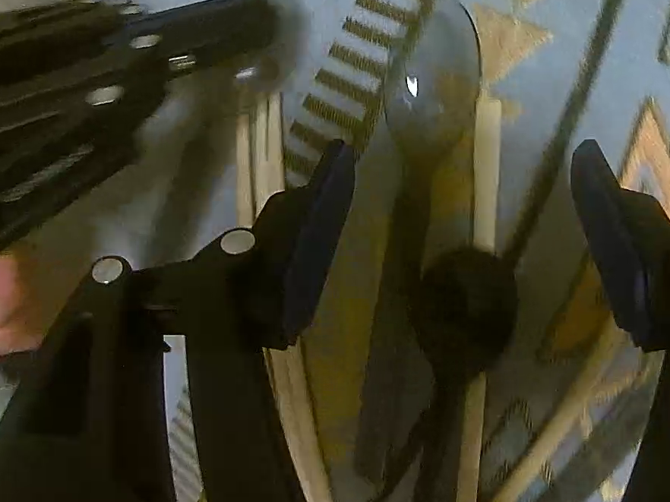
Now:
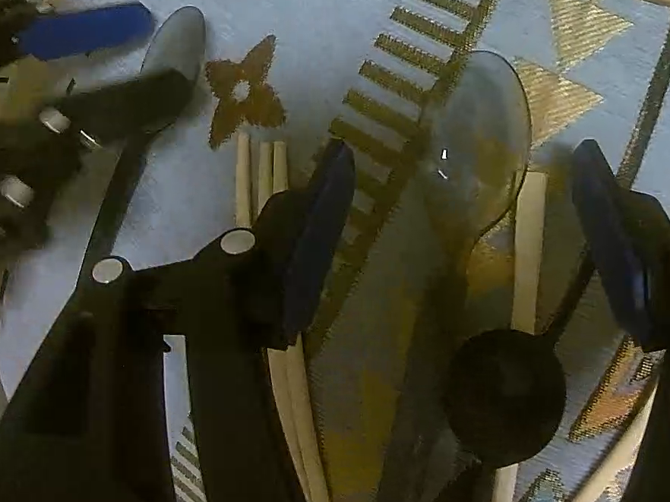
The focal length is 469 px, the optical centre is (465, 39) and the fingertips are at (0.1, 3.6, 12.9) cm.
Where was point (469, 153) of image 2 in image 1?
[431, 85]
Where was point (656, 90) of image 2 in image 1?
[604, 26]
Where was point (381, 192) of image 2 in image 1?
[359, 128]
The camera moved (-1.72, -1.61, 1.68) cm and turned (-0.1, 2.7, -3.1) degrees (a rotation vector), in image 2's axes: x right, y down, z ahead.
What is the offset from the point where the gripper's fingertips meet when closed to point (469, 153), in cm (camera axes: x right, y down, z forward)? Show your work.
Same point in image 1: (431, 85)
Lens distortion: small
With the camera's turn undone = (431, 85) rotated by (0.1, -2.7, 3.1) degrees = (406, 82)
Parallax in y = 82 - 153 = -71 px
Pixels from centre = 82 - 39 = 43 px
Depth = (focal length * move down - pixels from centre * move ahead) / parallax = (469 * (-1.61) - 43 * 1.68) / (-71) = (-755.09 - 72.24) / (-71) = -827.33 / (-71) = 11.7 cm
Right of the camera = (x - centre x) * depth / focal length = (469 - 465) * 11.7 / 469 = 0.1 cm
Down from the camera = (y - centre y) * depth / focal length = (153 - 39) * 11.7 / 469 = 2.8 cm
From the fingertips = (right, down, depth) - fingertips = (0.1, 2.8, 11.7) - (0.1, 3.6, 12.9) = (0.0, -0.8, -1.2) cm
Would closing now pinch that exact spot? maybe
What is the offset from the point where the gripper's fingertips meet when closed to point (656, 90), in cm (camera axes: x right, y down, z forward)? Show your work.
Same point in image 1: (604, 26)
Lens distortion: too large to triangulate
Depth by eye ~ 12.0 cm
Right of the camera ~ 5.2 cm
Down from the camera ~ 1.4 cm
From the fingertips = (right, down, depth) - fingertips = (5.2, 1.4, 12.0) - (0.1, 3.6, 12.9) = (5.1, -2.2, -0.9) cm
Would closing now pinch that exact spot? no
